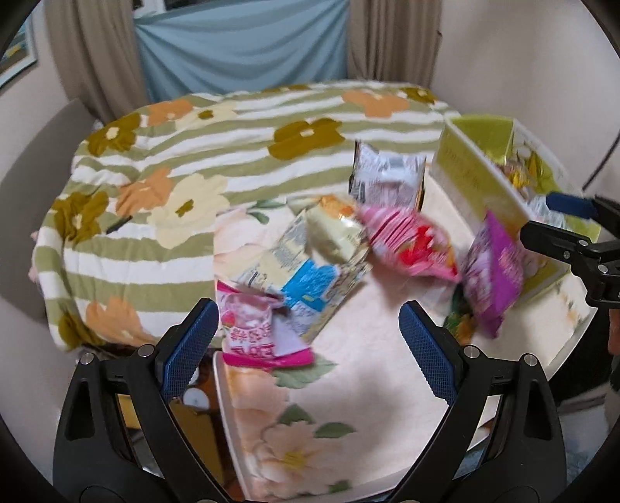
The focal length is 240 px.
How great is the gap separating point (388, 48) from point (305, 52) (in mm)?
511

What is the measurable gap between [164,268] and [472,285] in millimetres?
644

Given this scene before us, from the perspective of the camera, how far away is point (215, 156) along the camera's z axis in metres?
0.746

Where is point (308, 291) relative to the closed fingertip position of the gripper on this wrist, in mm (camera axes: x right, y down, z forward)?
(-2, 15, 89)

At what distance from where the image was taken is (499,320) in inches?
8.28

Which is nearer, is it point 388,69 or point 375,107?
point 375,107

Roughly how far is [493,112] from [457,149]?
38.33 inches

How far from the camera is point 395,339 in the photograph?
253 millimetres

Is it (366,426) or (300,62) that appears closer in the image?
(366,426)

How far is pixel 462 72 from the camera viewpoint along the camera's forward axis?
887 millimetres

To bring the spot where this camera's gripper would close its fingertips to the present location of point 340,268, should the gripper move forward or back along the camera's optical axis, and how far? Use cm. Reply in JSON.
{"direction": "forward", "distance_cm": 10.6}

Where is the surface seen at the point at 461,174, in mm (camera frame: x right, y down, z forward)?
(240, -101, 316)

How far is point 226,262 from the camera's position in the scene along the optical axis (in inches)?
12.47

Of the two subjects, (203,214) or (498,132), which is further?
(203,214)

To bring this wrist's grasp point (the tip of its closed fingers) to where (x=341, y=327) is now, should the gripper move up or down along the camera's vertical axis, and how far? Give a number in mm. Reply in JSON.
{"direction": "down", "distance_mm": 71}

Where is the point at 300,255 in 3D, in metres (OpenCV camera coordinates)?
(-0.009, 0.017, 0.225)

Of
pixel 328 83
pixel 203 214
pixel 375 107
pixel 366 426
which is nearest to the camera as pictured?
pixel 366 426

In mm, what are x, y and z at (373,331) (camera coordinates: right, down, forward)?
(75, 110, 261)

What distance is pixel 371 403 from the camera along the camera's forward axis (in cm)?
21.1

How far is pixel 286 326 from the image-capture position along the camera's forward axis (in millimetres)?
233

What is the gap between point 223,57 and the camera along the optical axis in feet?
3.386

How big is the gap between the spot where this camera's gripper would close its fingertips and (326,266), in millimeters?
101

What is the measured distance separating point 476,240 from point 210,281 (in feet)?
1.745

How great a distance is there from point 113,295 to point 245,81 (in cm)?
134.4

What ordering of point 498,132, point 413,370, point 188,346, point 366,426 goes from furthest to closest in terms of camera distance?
1. point 498,132
2. point 413,370
3. point 366,426
4. point 188,346

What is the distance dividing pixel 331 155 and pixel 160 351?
0.707m

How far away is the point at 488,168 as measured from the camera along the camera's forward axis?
24.9 cm
